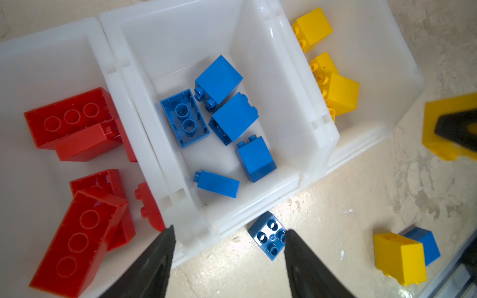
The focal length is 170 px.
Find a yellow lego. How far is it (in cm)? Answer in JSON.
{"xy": [312, 28], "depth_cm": 19.8}
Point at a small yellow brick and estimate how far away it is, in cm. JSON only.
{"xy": [340, 89], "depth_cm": 19.5}
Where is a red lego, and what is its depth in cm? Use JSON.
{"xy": [77, 250], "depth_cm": 12.0}
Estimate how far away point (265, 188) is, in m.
0.159
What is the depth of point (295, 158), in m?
0.165
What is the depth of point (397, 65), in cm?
16.8
